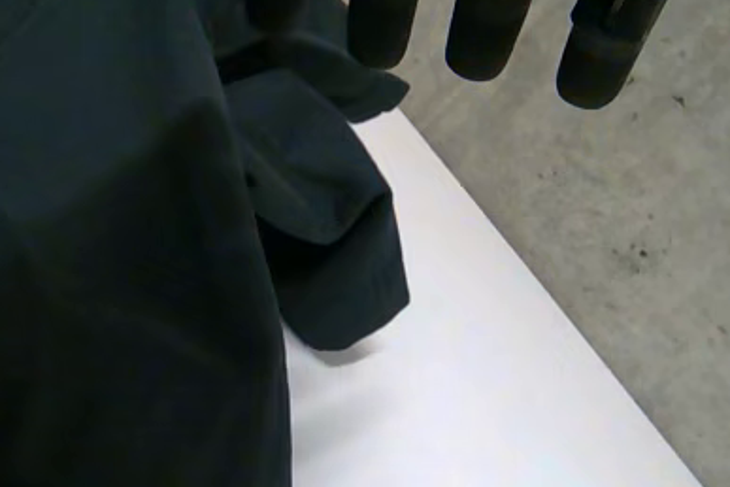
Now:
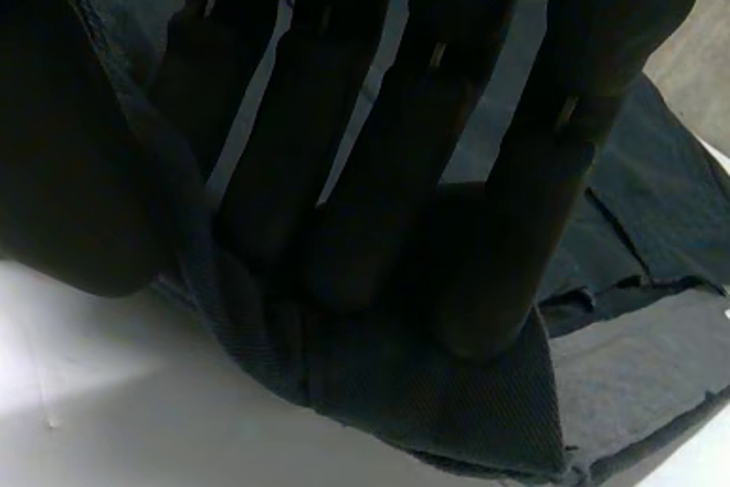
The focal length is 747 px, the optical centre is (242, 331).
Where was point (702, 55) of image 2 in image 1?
[471, 106]
